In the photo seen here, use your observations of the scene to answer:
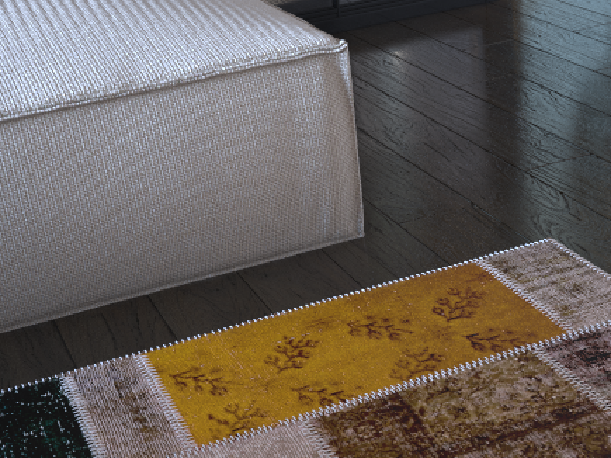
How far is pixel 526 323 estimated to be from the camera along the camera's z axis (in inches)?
68.9

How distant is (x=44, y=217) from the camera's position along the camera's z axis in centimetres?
186

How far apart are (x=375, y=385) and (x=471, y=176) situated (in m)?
0.77

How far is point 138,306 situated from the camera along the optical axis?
196 centimetres

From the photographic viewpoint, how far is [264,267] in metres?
2.04

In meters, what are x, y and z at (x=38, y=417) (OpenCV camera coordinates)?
(-0.35, 0.25, 1.67)

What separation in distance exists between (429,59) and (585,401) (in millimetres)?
1634

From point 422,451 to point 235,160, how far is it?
637 millimetres

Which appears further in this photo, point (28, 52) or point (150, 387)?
point (28, 52)

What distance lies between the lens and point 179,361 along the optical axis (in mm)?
1763

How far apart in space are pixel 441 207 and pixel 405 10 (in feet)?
4.50

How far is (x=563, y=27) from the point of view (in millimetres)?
3200

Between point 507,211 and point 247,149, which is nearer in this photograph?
point 247,149

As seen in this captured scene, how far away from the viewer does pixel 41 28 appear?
2050 mm

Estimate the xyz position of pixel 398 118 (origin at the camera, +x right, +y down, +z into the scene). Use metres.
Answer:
(0.20, -0.24, 2.67)

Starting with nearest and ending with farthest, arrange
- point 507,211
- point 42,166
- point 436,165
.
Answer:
point 42,166
point 507,211
point 436,165

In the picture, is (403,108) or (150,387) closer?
(150,387)

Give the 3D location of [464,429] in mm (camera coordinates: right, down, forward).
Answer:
(194, 245, 1525)

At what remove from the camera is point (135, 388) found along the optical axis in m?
1.71

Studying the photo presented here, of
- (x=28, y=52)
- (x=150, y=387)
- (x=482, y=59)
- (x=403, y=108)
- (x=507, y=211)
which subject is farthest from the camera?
(x=482, y=59)

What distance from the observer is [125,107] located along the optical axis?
1873 mm

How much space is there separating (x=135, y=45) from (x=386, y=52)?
1282 mm

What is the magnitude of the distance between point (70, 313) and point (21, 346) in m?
0.11
